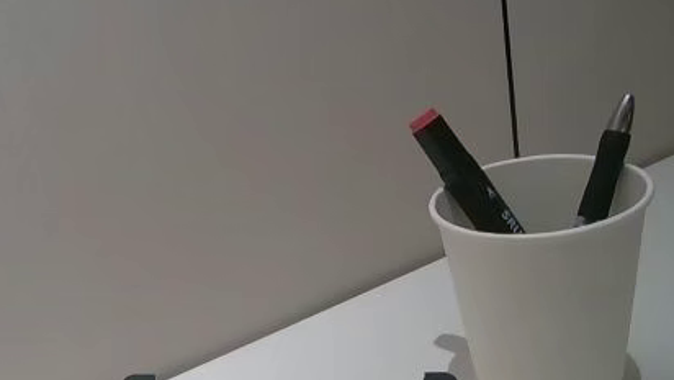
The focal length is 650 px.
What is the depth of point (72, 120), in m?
0.35
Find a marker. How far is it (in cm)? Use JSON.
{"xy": [465, 172], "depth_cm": 29.1}
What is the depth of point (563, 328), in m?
0.26
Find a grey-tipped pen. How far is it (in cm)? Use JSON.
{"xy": [604, 162], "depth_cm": 26.2}
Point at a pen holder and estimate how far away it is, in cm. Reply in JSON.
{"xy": [545, 295], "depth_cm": 25.2}
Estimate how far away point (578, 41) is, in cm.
47.2
